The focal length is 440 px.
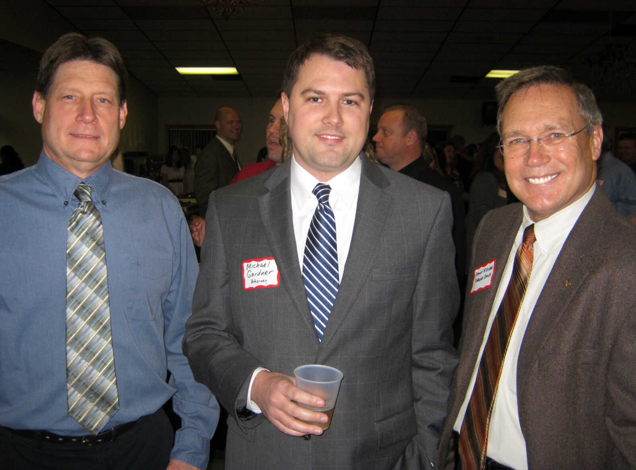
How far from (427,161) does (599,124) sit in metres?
2.58

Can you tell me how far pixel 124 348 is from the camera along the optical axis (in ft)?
4.43

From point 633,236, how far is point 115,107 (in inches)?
61.9

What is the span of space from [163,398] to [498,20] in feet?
22.6

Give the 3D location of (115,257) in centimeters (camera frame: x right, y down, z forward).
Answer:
(-62, 7, 137)

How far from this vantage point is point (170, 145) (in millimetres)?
12352

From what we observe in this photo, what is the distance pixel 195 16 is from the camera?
21.0 ft

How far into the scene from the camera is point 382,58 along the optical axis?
8234mm

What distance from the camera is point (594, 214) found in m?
1.28

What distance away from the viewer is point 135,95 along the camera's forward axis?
10.2m

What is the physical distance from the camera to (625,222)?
4.09 feet

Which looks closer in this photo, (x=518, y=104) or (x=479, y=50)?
(x=518, y=104)

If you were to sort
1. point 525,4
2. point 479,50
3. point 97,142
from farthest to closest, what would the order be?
point 479,50
point 525,4
point 97,142

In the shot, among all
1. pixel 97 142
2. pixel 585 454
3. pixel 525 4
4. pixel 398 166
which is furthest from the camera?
pixel 525 4

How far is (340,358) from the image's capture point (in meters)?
1.24

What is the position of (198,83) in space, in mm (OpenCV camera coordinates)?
(-2815, -3564, 10453)

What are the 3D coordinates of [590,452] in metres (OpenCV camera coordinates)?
(0.70, 0.56, 1.15)

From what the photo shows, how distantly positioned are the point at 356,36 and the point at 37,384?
6859mm

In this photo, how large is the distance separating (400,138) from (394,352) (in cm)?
247

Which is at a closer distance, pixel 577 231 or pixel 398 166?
pixel 577 231

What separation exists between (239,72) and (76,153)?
875cm

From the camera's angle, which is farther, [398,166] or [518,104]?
[398,166]

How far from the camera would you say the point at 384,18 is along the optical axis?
6.41 m
